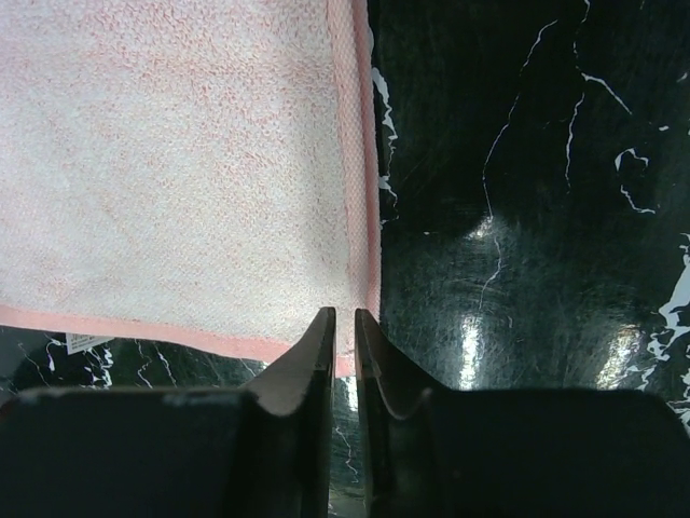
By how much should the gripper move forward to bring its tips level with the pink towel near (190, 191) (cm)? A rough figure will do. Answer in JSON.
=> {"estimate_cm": 4}
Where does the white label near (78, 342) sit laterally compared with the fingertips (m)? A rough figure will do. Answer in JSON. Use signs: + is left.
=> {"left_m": 0.16}
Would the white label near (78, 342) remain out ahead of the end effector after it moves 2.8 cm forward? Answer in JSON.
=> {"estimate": true}
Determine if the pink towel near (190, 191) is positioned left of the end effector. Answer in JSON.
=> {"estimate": true}
